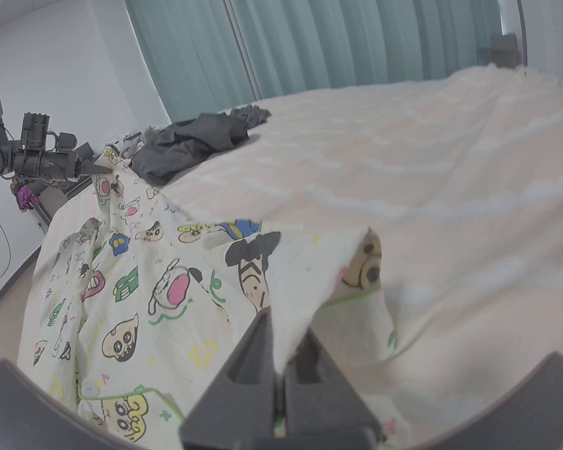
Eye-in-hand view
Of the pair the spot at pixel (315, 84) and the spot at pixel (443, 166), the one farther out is the spot at pixel (315, 84).
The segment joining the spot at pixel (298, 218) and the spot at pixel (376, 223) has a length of 71 mm.
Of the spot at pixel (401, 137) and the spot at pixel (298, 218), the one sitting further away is the spot at pixel (401, 137).
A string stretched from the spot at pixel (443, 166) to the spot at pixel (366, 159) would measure 94 mm.
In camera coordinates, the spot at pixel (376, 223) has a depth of 157 mm.
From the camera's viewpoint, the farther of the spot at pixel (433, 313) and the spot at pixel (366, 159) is the spot at pixel (366, 159).
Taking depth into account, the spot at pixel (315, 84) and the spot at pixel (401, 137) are 1264 mm apart.
